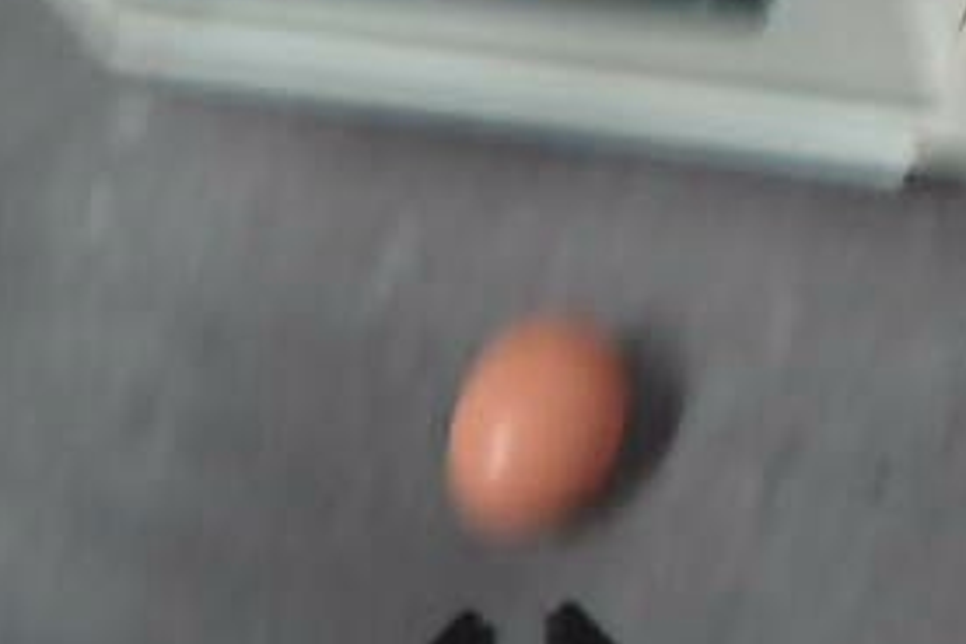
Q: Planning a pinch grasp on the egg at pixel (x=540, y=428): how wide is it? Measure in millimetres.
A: Around 42 mm across.
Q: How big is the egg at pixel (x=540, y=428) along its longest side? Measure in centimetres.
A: I'd say 6.0 cm.
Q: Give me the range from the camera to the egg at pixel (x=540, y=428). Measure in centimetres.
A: Roughly 38.8 cm from the viewpoint.
